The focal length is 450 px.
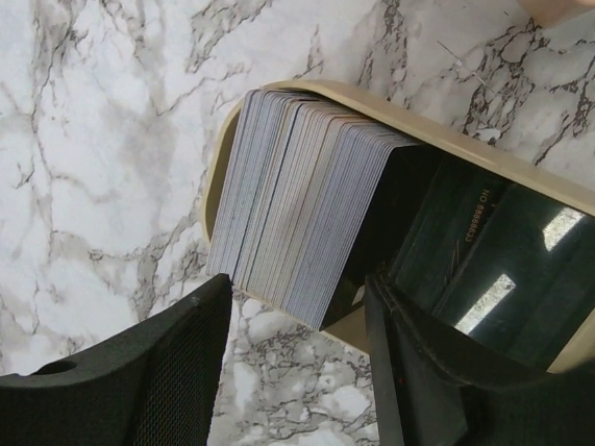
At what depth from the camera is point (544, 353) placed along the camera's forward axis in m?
0.194

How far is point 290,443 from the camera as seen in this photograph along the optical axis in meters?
0.299

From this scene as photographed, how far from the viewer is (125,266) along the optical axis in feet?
0.993

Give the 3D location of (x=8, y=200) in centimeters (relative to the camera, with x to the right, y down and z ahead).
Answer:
(-20.3, -1.6, 32.6)

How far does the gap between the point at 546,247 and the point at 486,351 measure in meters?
0.117

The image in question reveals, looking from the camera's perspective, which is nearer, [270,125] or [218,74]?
[270,125]

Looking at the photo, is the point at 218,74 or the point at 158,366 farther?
the point at 218,74

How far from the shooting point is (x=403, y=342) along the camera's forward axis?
0.291 feet

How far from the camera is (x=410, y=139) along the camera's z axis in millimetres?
167

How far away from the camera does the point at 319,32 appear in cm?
20.5

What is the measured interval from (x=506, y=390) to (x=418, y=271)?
0.560ft

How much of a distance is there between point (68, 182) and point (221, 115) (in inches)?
5.00

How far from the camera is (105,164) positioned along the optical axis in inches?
11.02

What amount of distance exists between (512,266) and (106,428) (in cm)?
17.4

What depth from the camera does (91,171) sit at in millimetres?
287

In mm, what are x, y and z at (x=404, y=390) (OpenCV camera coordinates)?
(21, 33, 86)

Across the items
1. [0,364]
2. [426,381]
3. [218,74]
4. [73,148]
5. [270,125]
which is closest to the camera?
[426,381]

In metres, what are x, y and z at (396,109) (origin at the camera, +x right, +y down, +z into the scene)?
(0.041, -0.046, 0.184)

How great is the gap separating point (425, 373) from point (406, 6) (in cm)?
16.6

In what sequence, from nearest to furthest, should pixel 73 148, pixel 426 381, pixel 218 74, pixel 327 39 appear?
pixel 426 381 → pixel 327 39 → pixel 218 74 → pixel 73 148

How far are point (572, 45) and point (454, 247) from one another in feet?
0.303

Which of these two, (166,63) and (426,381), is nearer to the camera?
(426,381)

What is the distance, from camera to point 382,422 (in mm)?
112
